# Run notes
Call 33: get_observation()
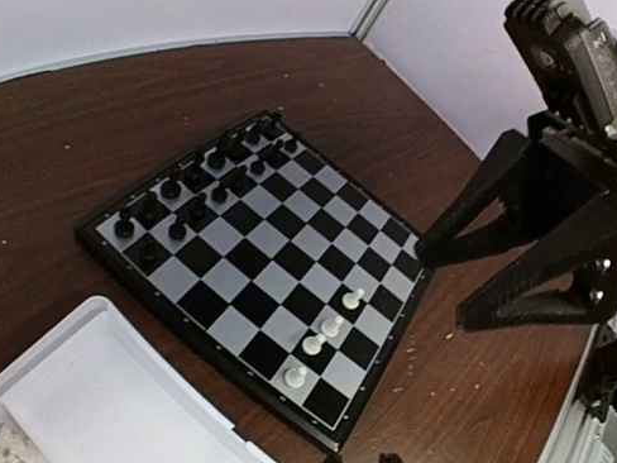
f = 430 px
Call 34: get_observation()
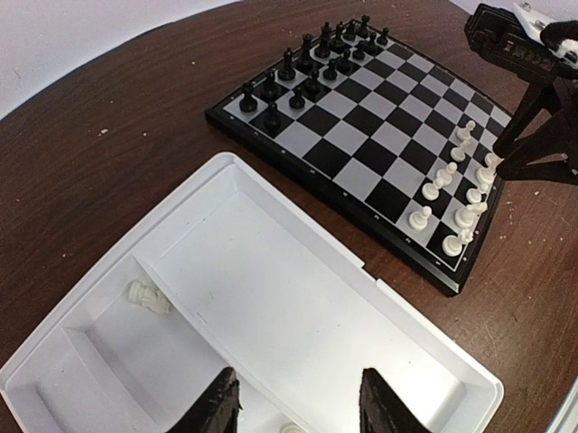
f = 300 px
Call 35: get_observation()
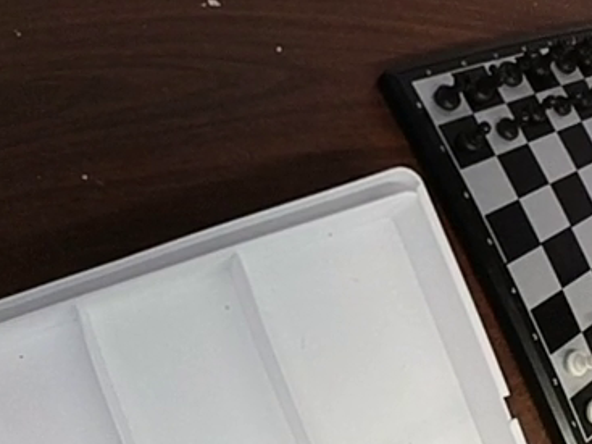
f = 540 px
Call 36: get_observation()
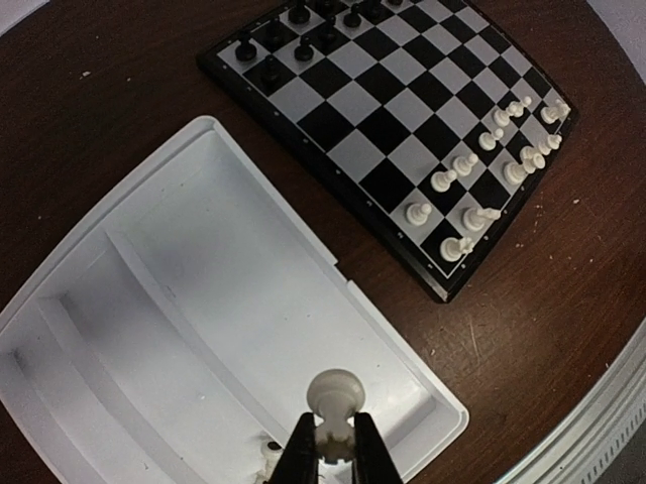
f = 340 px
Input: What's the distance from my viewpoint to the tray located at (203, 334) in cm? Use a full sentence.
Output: Relative to the camera, the tray located at (203, 334) sits at a depth of 22.3cm.
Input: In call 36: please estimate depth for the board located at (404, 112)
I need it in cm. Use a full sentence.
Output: The range from the camera to the board located at (404, 112) is 25.2cm.
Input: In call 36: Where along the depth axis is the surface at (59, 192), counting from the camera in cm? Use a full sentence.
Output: The picture puts the surface at (59, 192) at a depth of 22.0cm.
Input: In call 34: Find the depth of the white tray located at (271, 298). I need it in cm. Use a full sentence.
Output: In camera coordinates, the white tray located at (271, 298) has a depth of 21.8cm.
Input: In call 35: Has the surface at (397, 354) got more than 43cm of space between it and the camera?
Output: Nope
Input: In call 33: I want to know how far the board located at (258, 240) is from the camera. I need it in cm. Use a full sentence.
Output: Looking through the camera, the board located at (258, 240) is about 39.3cm away.
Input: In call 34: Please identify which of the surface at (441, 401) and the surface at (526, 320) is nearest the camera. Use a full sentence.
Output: Of the surface at (441, 401) and the surface at (526, 320), the camera is closer to the surface at (441, 401).
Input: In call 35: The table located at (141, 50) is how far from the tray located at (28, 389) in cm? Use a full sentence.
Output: Going straight from the tray located at (28, 389) to the table located at (141, 50) covers 20.3cm.
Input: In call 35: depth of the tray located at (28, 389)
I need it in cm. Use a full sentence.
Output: The estimated depth of the tray located at (28, 389) from the camera is 24.2cm.
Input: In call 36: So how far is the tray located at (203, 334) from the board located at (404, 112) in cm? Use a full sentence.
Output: The tray located at (203, 334) and the board located at (404, 112) sit about 22.7cm from each other.
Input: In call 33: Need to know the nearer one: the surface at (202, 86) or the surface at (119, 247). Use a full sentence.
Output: Of the surface at (202, 86) and the surface at (119, 247), the shallower in depth is the surface at (119, 247).
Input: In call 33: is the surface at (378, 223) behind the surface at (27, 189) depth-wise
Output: Yep
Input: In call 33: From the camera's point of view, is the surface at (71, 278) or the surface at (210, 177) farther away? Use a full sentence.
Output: Of the two, the surface at (210, 177) and the surface at (71, 278), the farther is the surface at (210, 177).
